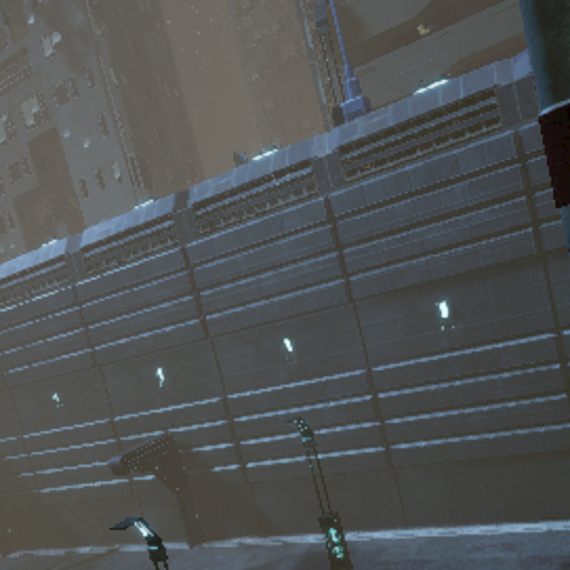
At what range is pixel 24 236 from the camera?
49001 millimetres

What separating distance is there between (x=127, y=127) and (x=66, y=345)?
68.4ft

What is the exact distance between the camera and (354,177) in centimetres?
2349

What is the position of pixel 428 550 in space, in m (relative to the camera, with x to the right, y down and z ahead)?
(4.61, 8.62, 21.04)

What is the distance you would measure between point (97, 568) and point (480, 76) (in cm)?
2306

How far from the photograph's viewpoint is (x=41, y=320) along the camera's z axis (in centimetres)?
2967

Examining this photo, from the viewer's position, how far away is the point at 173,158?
49.8 meters

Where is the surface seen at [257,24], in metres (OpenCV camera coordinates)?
(-2.88, -23.10, 66.92)

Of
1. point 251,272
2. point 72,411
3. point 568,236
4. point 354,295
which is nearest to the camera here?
point 568,236

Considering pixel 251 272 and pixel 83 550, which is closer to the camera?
pixel 251 272

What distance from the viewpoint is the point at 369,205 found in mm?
22891

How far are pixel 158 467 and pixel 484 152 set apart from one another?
1615 cm

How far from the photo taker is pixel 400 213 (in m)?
22.5

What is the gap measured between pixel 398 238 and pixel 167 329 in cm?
986

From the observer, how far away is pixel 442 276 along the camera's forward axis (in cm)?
2205

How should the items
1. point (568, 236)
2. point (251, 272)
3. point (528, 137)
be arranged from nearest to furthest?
point (568, 236), point (528, 137), point (251, 272)

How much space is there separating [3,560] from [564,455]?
86.6 feet

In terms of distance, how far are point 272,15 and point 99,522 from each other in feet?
167

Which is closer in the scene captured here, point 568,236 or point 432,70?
point 568,236

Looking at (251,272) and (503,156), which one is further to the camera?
(251,272)

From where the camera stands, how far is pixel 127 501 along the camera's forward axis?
28858 mm

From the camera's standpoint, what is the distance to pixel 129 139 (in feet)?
150

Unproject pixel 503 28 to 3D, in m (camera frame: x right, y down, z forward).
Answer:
(9.11, -10.50, 31.97)
